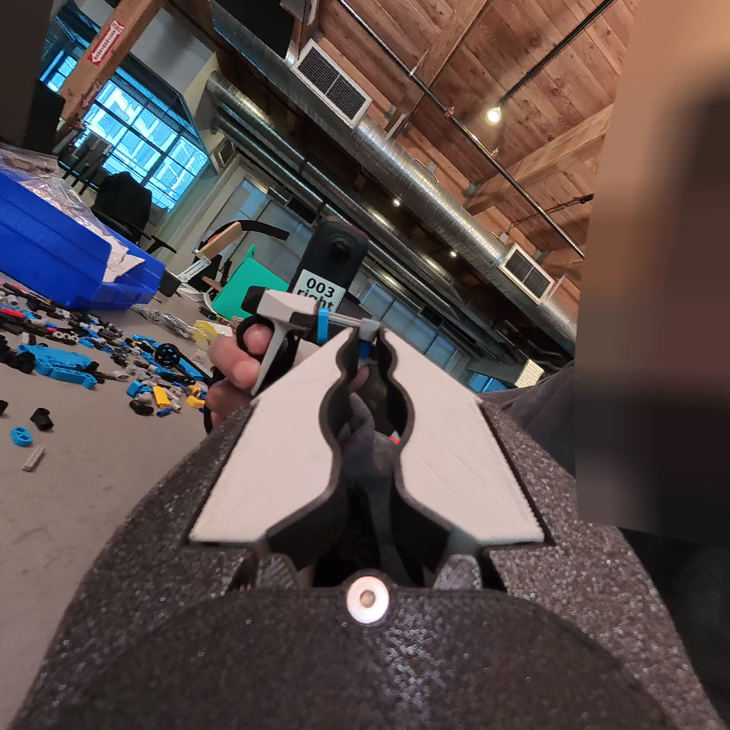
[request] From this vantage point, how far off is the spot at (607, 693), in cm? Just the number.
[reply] 4.2
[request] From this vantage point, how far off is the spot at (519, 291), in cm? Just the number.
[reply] 407.8
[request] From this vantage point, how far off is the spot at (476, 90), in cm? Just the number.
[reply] 317.2
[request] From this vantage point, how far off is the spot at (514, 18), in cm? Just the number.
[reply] 251.0
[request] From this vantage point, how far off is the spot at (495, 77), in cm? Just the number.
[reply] 296.2
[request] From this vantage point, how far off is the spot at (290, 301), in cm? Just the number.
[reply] 17.8
